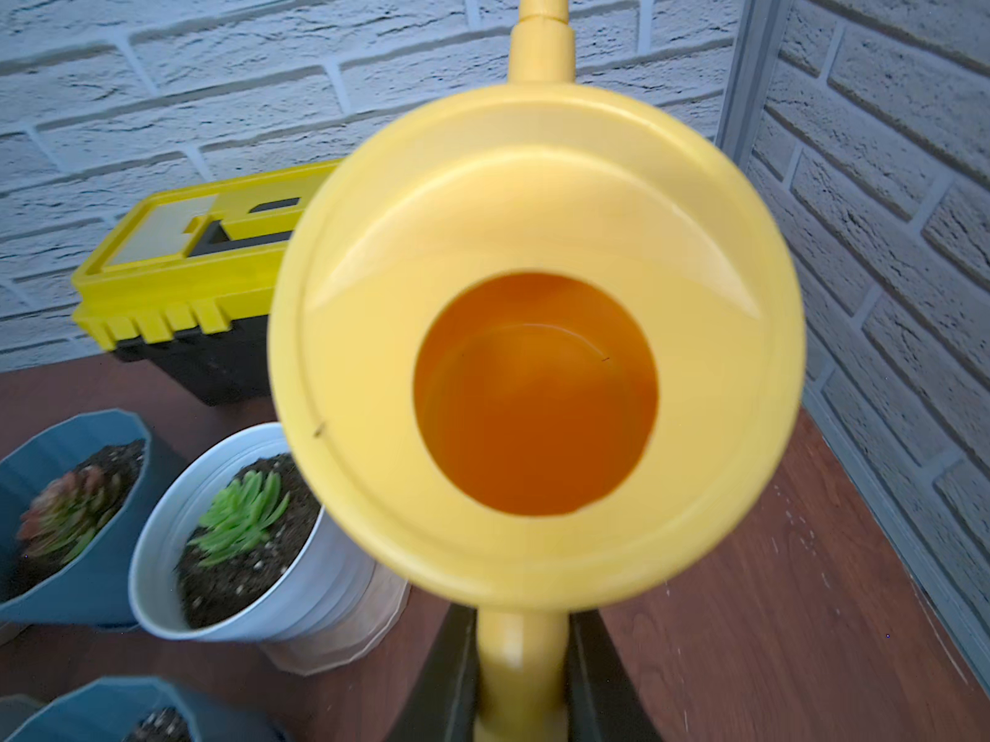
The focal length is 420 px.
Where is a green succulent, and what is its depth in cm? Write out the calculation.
Location: (244, 511)
Opposite edges: (189, 541), (278, 496)
Size in pixels = √((278 - 189)² + (541 - 496)²) = 100 px
Real size ≈ 6.7 cm
Depth = focal length · real size / size in pixels = 420 · 6.7 / 100 = 28.1 cm
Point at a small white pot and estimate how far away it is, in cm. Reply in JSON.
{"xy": [318, 591], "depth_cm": 25.8}
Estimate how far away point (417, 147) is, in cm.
7.1
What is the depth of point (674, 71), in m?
0.438
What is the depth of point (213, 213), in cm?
41.3
